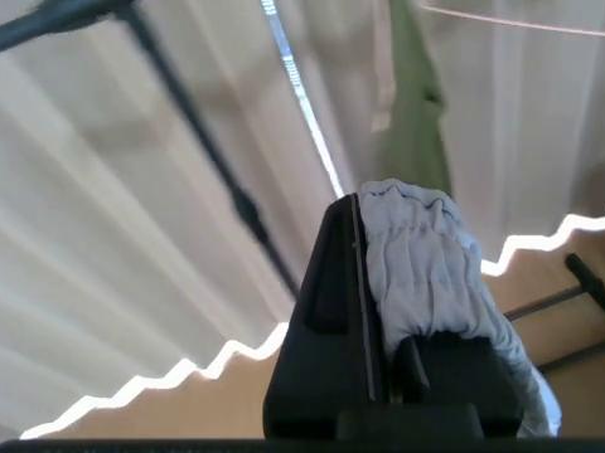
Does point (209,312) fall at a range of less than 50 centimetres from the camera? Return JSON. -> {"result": false}
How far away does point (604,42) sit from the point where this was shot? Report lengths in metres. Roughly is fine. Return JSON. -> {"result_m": 0.76}
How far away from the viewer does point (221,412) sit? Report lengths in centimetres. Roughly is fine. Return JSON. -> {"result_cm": 127}
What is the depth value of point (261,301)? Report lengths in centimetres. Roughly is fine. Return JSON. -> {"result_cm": 112}
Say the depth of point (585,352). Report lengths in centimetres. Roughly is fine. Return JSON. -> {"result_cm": 101}
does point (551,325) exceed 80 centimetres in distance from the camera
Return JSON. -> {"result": true}
